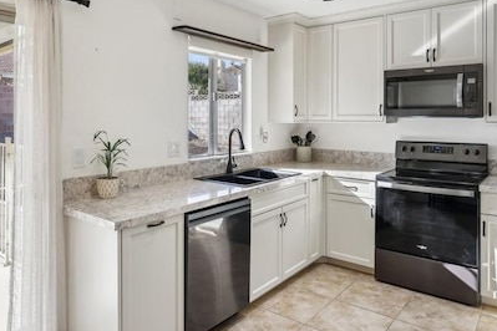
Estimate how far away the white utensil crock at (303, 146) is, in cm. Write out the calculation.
Edges: (308, 130), (308, 162)
Real span ~ 35.7 cm
Span in the image = 162 - 130 = 32 px
Focal length ~ 380 px
Distance = focal length * real span / span in the image = 380 * 35.7 / 32 = 423.9 cm
